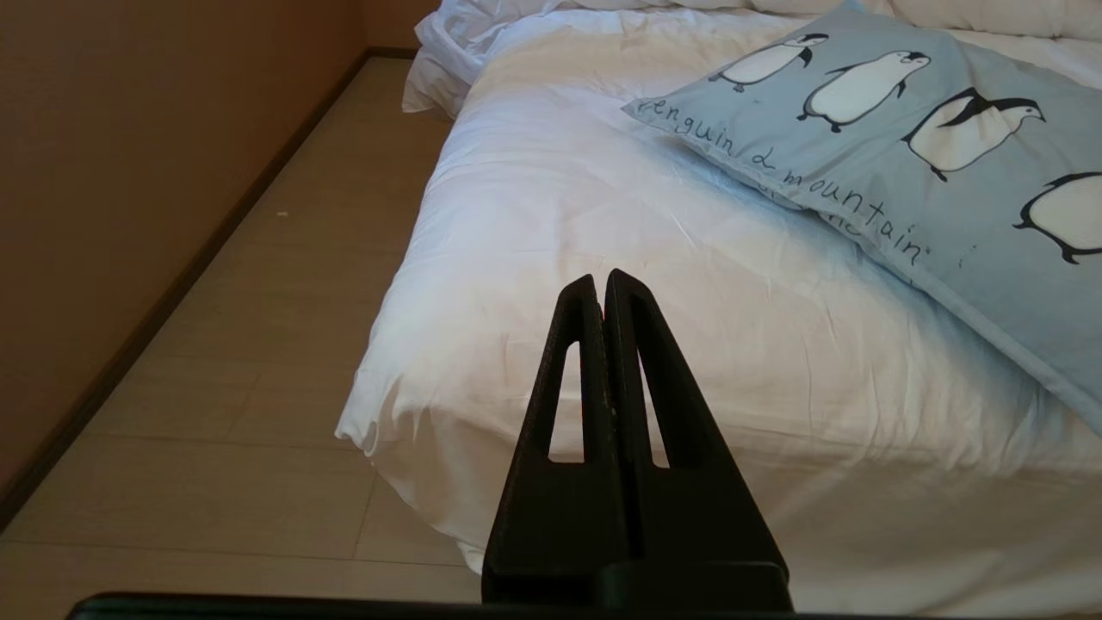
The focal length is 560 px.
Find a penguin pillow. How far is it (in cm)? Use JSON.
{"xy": [900, 132], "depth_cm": 49.7}
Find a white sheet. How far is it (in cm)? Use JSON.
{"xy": [919, 463], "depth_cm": 45.4}
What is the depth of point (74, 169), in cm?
103.9
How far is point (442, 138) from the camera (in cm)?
195.0
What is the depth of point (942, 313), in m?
0.51
